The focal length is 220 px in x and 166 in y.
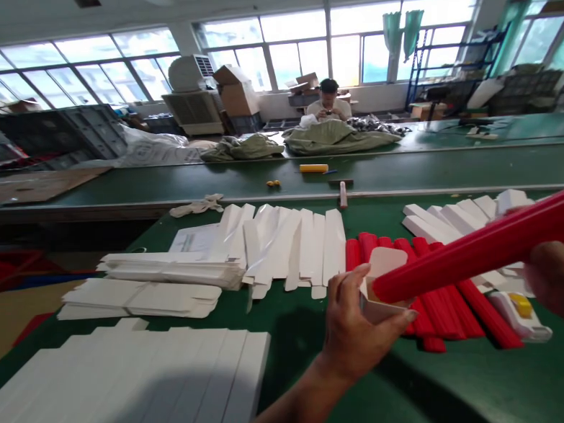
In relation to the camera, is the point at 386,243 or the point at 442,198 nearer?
the point at 386,243

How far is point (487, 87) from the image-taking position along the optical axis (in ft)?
15.270

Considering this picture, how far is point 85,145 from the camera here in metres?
2.627

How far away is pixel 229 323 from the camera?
0.562m

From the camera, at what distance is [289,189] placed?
117.3cm

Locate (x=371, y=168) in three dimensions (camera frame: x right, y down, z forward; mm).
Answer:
(568, -362, 1303)

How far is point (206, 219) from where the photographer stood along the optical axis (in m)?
1.028

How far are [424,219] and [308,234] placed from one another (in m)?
0.412

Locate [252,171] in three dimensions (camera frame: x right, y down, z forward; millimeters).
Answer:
(-191, -377, 1580)

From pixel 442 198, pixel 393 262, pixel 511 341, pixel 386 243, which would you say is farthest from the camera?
pixel 442 198

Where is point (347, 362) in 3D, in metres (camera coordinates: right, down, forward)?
(0.067, 0.201, 0.222)

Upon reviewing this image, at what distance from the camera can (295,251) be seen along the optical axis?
692 millimetres

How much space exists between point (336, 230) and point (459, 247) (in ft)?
2.008

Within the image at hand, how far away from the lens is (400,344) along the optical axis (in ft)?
1.481

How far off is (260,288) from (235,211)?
0.488 meters

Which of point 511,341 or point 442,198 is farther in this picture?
point 442,198

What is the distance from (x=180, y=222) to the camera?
1.043 meters

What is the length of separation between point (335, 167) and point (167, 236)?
1.015 m

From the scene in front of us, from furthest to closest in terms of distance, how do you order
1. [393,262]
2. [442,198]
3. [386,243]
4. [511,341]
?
[442,198] > [386,243] > [511,341] > [393,262]

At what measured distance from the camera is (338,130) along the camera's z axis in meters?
1.528

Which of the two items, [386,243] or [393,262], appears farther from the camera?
[386,243]

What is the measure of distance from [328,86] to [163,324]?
242.8 cm

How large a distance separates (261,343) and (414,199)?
87.3cm
